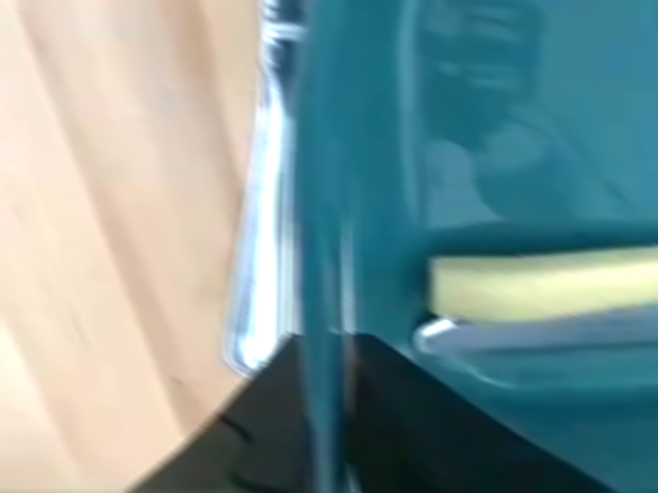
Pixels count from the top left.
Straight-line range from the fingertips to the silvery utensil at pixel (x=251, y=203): 8.9 cm.
